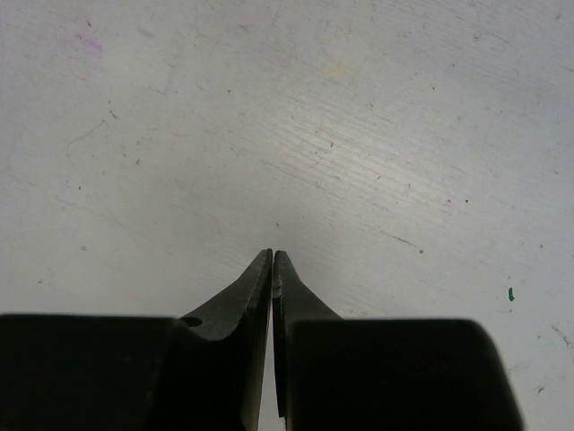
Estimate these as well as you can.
The distance between the camera and the spot at (174, 89) comes out to 215 mm.
The real-world distance between the spot at (100, 46) and the spot at (290, 119) is approximately 126 mm.
The spot at (345, 265) lies at roughly 218 mm from the camera.
Along the camera's viewing axis, the spot at (390, 183) is 214 mm out.
In this image, the depth of the spot at (290, 119) is roughly 214 mm.
Seen from the camera, the spot at (58, 128) lies at a depth of 219 mm.
From the spot at (345, 265) to the spot at (390, 183) it is 57 mm.
Along the camera's viewing axis, the spot at (246, 181) is 217 mm out.
